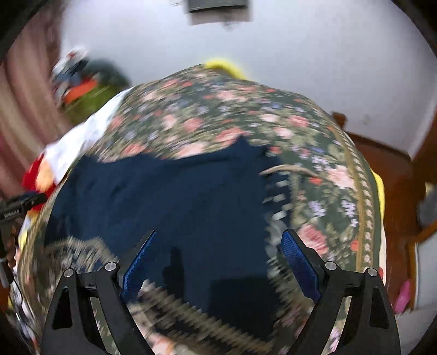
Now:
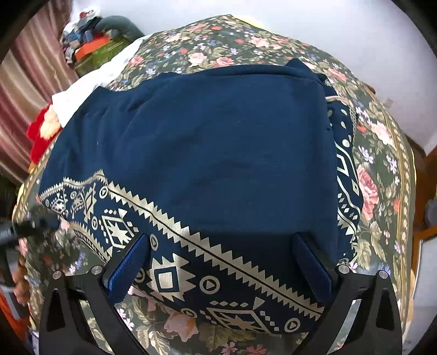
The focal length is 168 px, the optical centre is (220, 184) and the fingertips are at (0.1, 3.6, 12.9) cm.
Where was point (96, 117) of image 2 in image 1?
[87, 185]
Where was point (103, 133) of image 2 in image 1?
[95, 203]
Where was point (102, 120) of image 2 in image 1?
[92, 190]
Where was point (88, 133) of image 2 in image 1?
[81, 199]
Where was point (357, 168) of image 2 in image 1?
[300, 228]
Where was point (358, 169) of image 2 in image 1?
[301, 228]
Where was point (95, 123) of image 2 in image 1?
[87, 191]
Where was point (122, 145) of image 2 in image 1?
[111, 219]
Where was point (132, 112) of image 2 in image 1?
[116, 193]
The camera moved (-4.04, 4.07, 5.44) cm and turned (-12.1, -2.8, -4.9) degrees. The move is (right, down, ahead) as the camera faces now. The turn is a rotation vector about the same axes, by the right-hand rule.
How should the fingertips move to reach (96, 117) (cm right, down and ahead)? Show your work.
Same point in image 1: (87, 185)
Lens distortion: too large to triangulate
Depth by eye ~ 19.0 cm
Right of the camera ~ -19.0 cm
Down from the camera ~ -10.3 cm
From the fingertips = (right, down, depth) - fingertips = (-19.0, -10.3, 19.0) - (0.1, 3.6, 12.9) = (-19.1, -13.9, 6.1) cm
Would the fingertips close on that exact spot? no
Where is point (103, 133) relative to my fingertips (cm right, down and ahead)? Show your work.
Same point in image 1: (95, 203)
Lens distortion: too large to triangulate
Depth by eye ~ 16.1 cm
Right of the camera ~ -14.2 cm
Down from the camera ~ -6.1 cm
From the fingertips = (right, down, depth) - fingertips = (-14.2, -6.1, 16.1) - (0.1, 3.6, 12.9) = (-14.3, -9.7, 3.2) cm
Would the fingertips close on that exact spot? no
